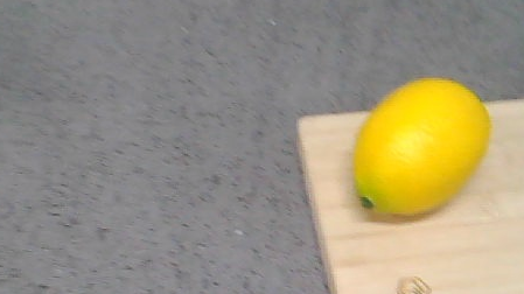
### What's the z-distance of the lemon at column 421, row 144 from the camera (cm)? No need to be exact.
29 centimeters

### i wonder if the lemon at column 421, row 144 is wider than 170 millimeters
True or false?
False

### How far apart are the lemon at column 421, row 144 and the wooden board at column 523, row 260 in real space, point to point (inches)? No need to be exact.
4 inches

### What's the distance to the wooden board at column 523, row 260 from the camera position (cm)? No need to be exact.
32 centimeters

